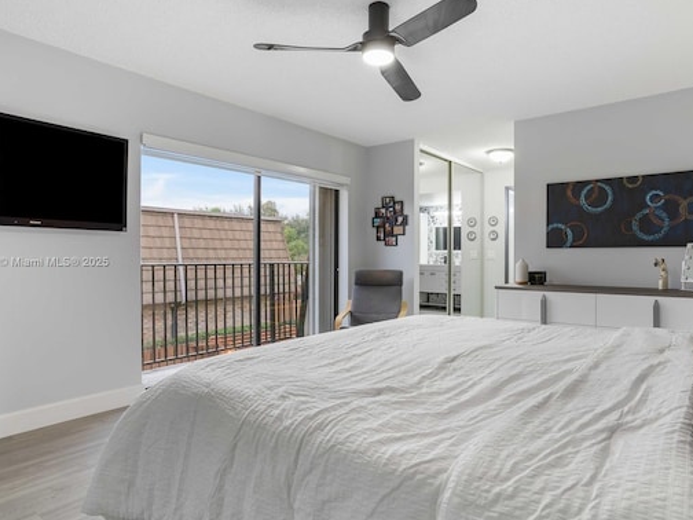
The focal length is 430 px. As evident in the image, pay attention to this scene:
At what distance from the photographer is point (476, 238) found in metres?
6.50

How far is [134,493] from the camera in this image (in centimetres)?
134

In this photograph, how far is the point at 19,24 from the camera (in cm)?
271

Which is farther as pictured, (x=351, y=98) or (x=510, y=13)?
(x=351, y=98)

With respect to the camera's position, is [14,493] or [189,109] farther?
[189,109]

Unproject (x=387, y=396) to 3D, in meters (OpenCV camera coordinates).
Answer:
(0.11, 0.38, 1.17)

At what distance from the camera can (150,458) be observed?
52.2 inches

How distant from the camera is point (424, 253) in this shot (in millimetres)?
7213

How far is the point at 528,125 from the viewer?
419 centimetres

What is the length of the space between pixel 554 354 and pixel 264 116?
3.61 m

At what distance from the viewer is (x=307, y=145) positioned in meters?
4.70

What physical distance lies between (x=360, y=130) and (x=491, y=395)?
156 inches

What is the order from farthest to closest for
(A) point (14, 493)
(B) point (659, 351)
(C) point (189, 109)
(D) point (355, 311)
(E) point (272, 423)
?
(D) point (355, 311), (C) point (189, 109), (A) point (14, 493), (B) point (659, 351), (E) point (272, 423)

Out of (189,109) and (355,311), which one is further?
(355,311)

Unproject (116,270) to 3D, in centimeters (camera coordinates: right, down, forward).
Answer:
(-171, 8, 330)

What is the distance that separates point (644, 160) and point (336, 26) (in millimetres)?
2876

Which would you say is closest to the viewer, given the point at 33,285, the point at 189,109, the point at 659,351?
the point at 659,351

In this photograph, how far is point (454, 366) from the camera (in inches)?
57.1

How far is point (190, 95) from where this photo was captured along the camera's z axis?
3716 mm

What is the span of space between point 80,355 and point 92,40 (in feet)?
6.95

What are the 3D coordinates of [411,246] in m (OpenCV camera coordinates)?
(0.76, -0.15, 4.91)

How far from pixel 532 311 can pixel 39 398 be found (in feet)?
12.5

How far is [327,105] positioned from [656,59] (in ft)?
8.43
